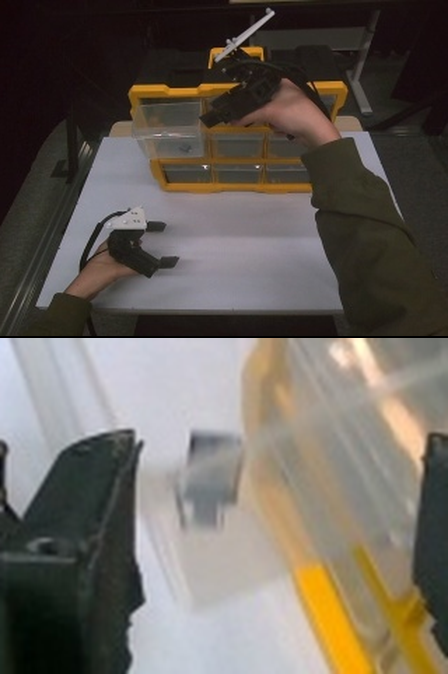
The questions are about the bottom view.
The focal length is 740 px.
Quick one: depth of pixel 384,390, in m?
About 0.114m from the camera.
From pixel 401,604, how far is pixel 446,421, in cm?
About 15.6cm.
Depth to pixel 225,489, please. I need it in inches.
Somewhere near 5.1in.
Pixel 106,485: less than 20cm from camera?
yes
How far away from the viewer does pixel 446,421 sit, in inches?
Roughly 5.5in.
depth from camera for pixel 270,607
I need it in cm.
Maybe 41.8cm.
